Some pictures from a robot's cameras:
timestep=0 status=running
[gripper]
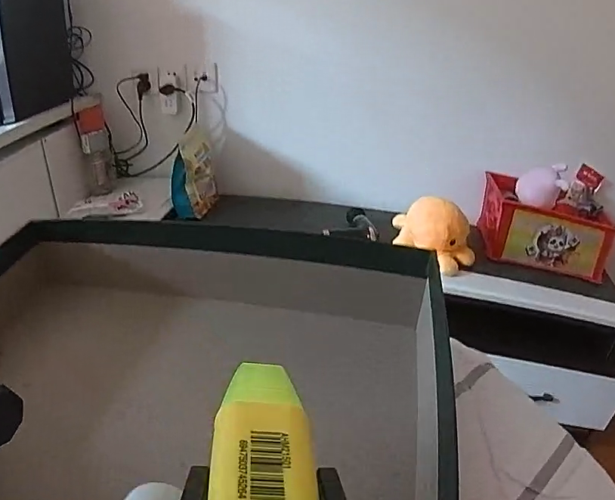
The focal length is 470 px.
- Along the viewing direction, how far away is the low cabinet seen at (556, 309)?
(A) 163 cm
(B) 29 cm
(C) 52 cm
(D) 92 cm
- (D) 92 cm
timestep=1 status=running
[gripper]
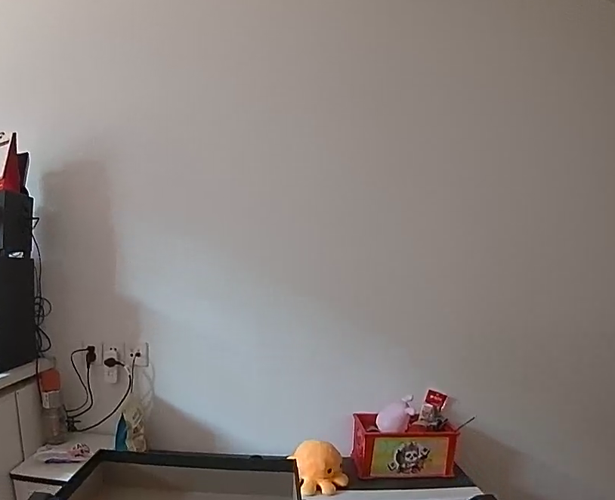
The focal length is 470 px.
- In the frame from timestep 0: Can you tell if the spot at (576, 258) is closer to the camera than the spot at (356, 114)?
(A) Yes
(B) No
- (A) Yes
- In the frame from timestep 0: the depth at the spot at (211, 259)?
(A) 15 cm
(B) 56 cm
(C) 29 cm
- (C) 29 cm
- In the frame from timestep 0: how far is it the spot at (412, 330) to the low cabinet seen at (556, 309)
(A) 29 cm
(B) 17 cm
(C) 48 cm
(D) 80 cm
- (D) 80 cm
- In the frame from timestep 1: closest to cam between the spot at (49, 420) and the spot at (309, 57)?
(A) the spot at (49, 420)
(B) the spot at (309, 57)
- (A) the spot at (49, 420)
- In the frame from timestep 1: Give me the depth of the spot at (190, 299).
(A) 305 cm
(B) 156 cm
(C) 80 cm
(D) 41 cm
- (B) 156 cm
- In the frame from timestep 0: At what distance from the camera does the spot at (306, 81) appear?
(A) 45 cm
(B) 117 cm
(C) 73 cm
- (B) 117 cm
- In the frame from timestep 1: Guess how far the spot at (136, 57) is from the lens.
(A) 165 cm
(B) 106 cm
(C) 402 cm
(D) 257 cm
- (A) 165 cm
